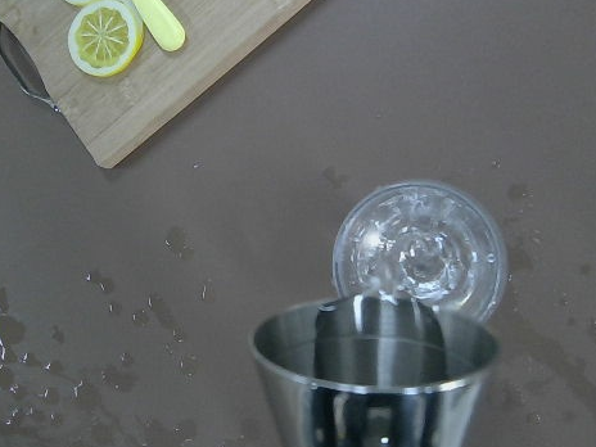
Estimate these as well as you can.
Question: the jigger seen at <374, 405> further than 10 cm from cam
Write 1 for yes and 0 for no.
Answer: 1

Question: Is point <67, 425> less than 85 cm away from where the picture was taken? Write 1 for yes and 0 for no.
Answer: 1

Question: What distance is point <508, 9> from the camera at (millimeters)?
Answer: roughly 408 mm

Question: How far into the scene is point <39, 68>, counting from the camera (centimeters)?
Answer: roughly 47.6 cm

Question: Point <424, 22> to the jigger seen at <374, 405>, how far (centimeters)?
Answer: roughly 31.0 cm

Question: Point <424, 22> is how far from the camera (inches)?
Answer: roughly 16.6 in

